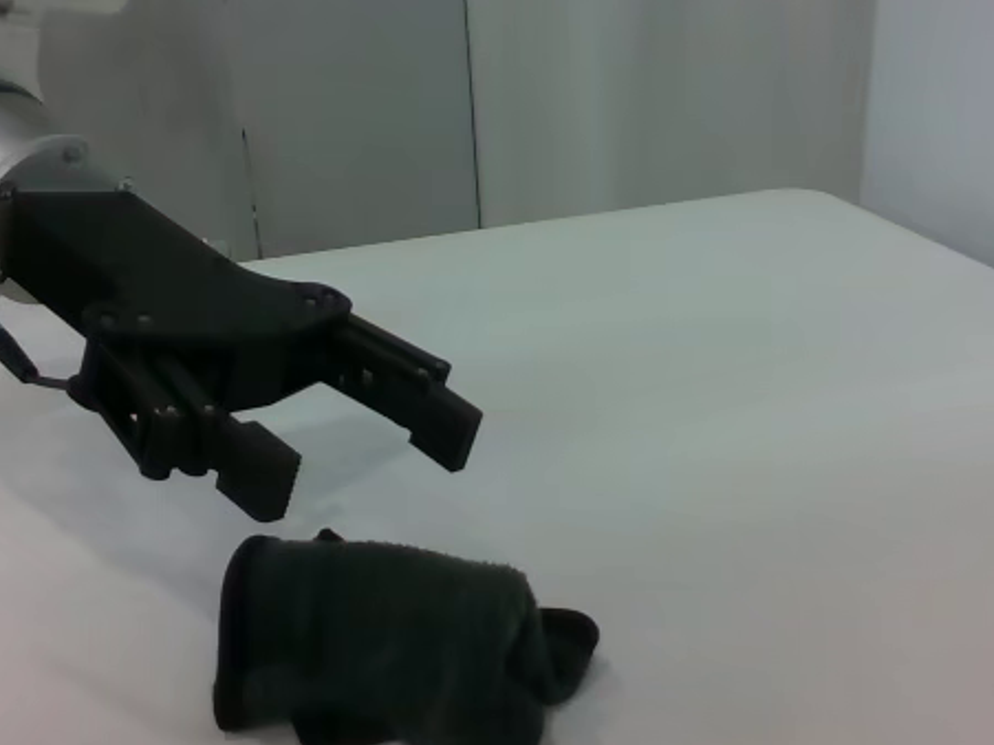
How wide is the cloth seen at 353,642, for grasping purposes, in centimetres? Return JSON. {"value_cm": 5.2}
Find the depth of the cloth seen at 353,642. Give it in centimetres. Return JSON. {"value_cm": 36.8}
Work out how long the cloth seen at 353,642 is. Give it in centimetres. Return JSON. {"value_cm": 10.3}
